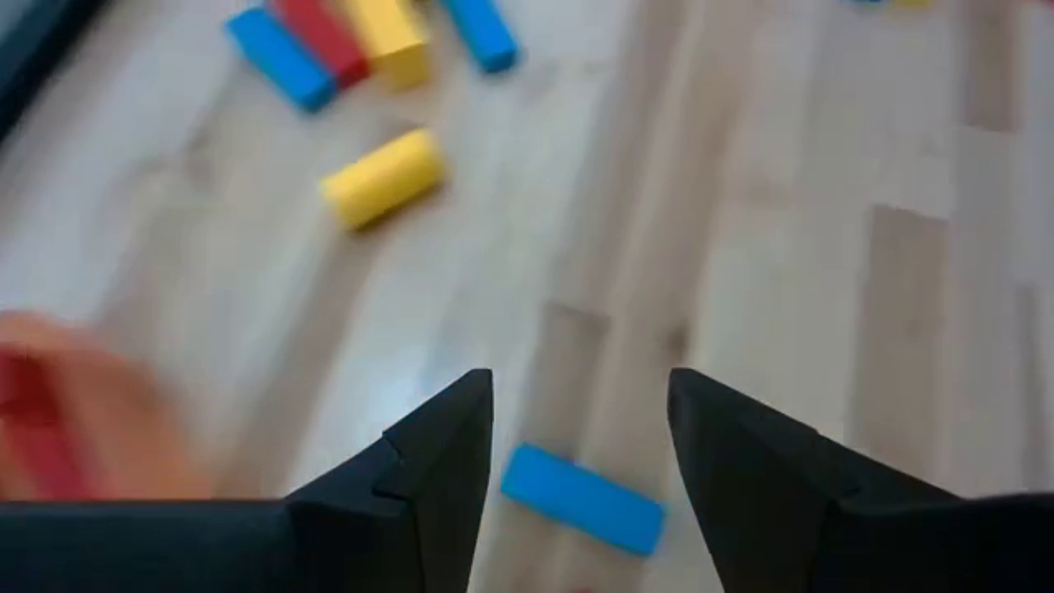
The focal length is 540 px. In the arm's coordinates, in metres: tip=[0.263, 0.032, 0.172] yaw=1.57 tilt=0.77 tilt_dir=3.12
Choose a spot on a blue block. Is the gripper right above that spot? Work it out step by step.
Blue block: at (580, 496)
Going straight down, the gripper lands at: (549, 474)
Offset right in the picture ≈ 0.014 m
Offset up in the picture ≈ -0.009 m
Picture right, in the arm's axes = (cos(yaw), sin(yaw)) = (cos(1.57), sin(1.57)) = (0.001, 1.000)
Picture up, in the arm's axes = (-sin(yaw), cos(yaw)) = (-1.000, 0.001)
Move = offset right × picture right + offset up × picture up = 0.014 × (0.001, 1.000) + (-0.009) × (-1.000, 0.001) = (0.009, 0.014) m
Goal = tip + move = (0.263, 0.032) + (0.009, 0.014) = (0.272, 0.046) m
Length of the move = √(0.009² + 0.014²) = 0.017 m
Lined up (within 0.02 m)? 0.017 < 0.02, so yes
